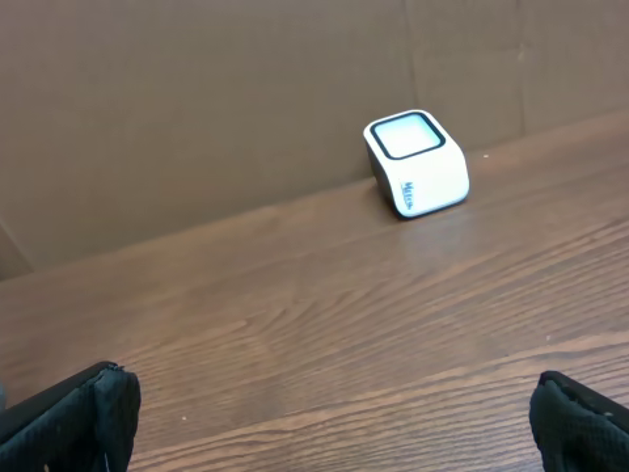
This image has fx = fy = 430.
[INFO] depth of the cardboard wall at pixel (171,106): 585 millimeters
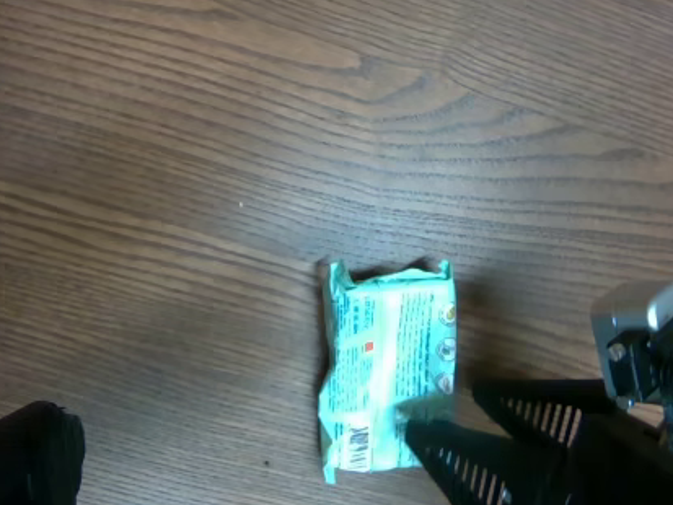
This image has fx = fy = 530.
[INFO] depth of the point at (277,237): 298 millimeters
